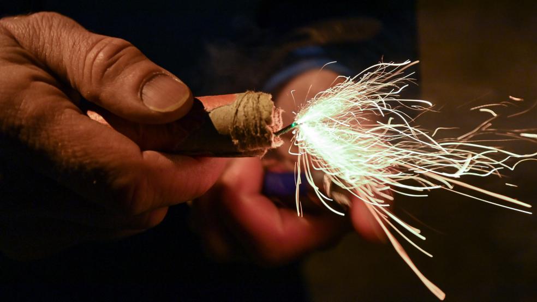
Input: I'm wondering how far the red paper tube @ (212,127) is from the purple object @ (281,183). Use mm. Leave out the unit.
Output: 79
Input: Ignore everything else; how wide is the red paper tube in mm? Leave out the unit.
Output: 25
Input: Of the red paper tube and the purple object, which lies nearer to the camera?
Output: red paper tube
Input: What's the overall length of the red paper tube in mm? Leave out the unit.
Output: 76
